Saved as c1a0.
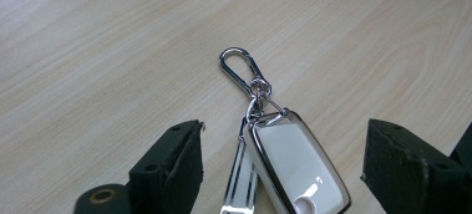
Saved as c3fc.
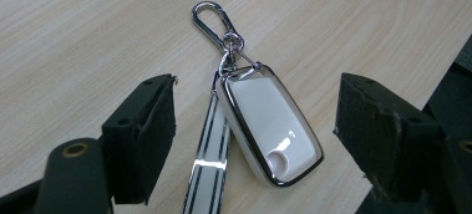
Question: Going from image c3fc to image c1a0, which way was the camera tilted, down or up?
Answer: Up.

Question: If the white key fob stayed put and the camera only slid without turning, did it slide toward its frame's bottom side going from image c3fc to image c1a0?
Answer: No.

